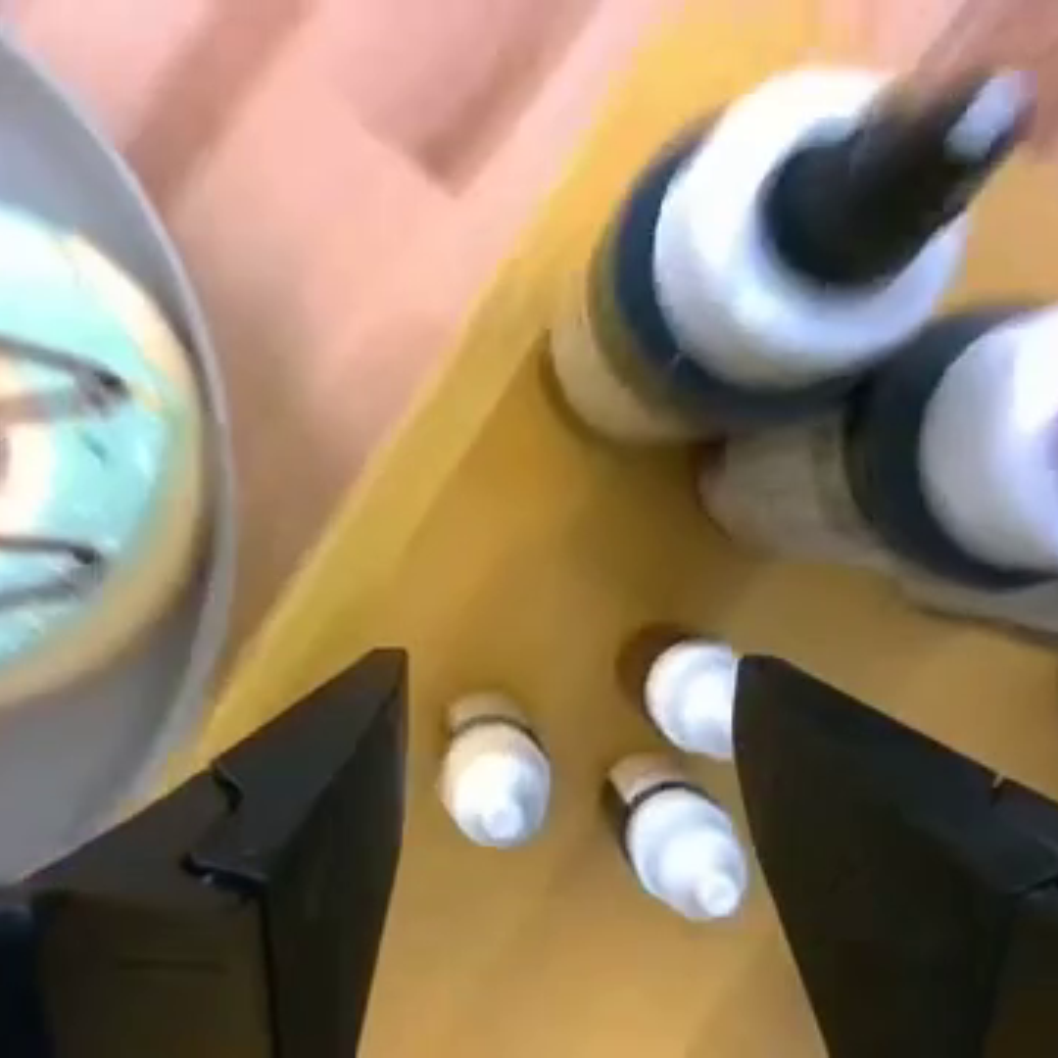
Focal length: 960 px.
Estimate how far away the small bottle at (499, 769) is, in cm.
14.5
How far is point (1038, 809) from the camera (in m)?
0.07
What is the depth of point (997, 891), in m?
0.06
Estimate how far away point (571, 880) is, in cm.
18.7
